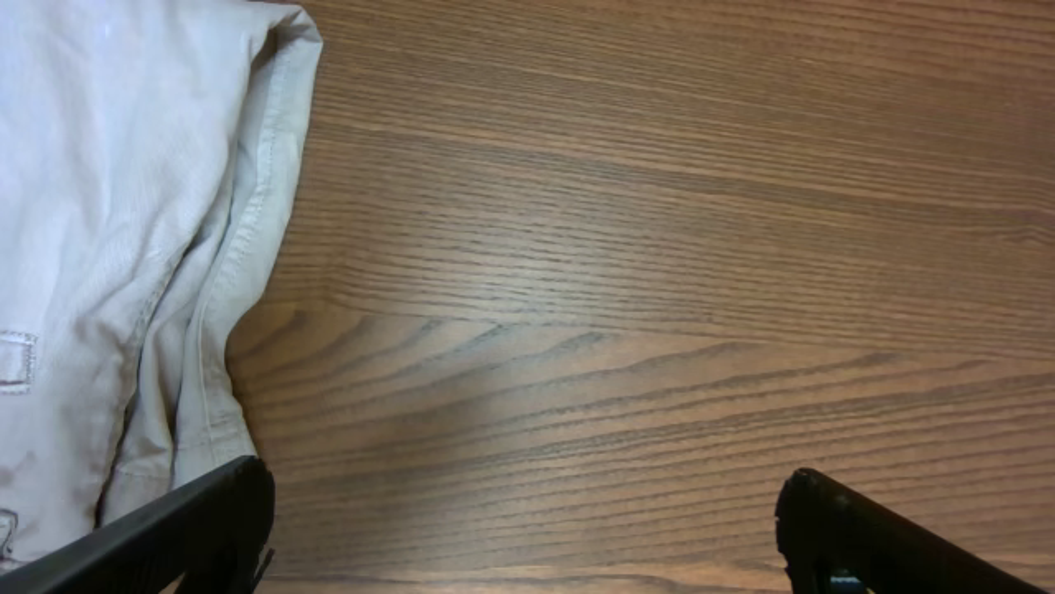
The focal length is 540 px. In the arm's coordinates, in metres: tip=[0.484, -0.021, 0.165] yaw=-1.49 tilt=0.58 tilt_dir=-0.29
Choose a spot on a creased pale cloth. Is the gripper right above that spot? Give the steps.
Creased pale cloth: pixel (155, 88)
Where the gripper would land: (444, 395)
Offset right in the picture ≈ -0.111 m
Offset up in the picture ≈ 0.117 m
Picture right, in the arm's axes = (cos(yaw), sin(yaw)) = (cos(-1.49), sin(-1.49)) = (0.081, -0.997)
Picture up, in the arm's axes = (-sin(yaw), cos(yaw)) = (0.997, 0.081)
Move = offset right · picture right + offset up · picture up = -0.111 · (0.081, -0.997) + 0.117 · (0.997, 0.081) = (0.108, 0.120) m
Goal = tip + move = (0.484, -0.021) + (0.108, 0.120) = (0.592, 0.099) m
Distance to move = √(0.108² + 0.120²) = 0.161 m
Lined up (within 0.02 m)? 0.161 ≥ 0.02, so no
